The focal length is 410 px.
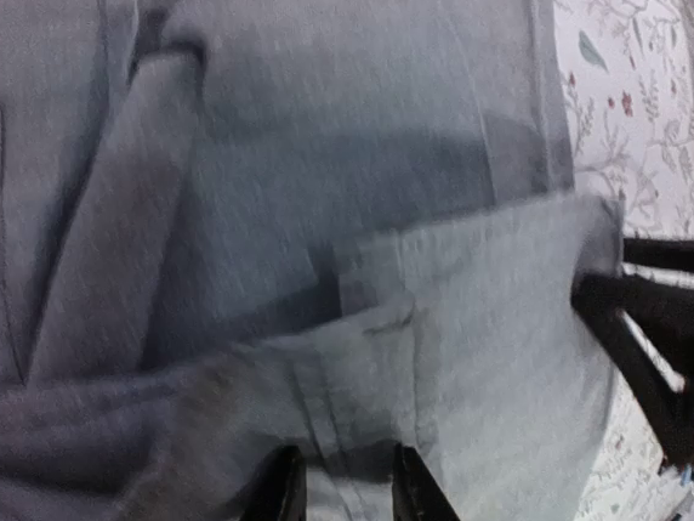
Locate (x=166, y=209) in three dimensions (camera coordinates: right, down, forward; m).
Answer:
(-0.040, -0.011, 0.085)

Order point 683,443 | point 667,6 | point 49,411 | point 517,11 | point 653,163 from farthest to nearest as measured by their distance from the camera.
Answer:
point 667,6 → point 653,163 → point 517,11 → point 683,443 → point 49,411

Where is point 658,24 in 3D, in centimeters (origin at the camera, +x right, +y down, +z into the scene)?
(24.8, -18.6, 22.7)

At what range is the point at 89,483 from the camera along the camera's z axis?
7.5 centimetres

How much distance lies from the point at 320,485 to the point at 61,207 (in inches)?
3.68

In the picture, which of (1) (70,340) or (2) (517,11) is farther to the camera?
(2) (517,11)

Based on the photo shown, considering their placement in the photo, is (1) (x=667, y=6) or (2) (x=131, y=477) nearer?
(2) (x=131, y=477)

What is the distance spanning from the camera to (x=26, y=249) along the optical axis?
0.253ft

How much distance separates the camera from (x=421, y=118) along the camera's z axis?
0.344ft

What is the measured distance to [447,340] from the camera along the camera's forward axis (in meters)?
0.102

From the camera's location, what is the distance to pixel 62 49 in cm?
7.5

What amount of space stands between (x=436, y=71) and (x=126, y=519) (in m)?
0.140

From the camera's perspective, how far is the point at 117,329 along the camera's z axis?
7.9cm

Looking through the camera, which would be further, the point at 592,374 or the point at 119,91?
the point at 592,374

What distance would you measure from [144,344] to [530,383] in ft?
0.372

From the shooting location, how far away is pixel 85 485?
7.5 cm

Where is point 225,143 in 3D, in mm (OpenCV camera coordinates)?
(-28, -27, 90)

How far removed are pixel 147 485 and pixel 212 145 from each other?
81mm

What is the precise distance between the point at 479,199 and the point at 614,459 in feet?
0.861

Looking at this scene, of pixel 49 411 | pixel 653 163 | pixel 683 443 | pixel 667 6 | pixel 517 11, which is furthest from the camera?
pixel 667 6

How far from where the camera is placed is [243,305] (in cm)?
9.6

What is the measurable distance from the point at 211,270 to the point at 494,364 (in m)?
0.081

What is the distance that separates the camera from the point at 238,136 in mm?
91
